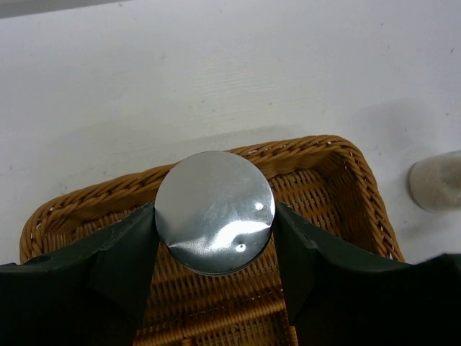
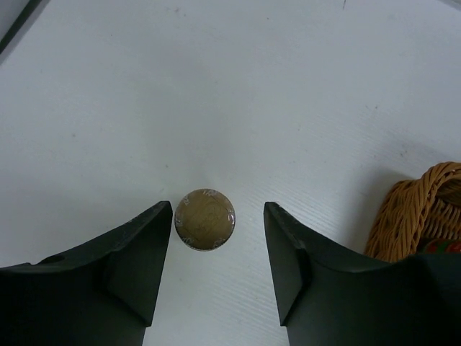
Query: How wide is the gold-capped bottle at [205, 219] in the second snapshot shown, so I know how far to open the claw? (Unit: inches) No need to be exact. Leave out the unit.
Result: 1
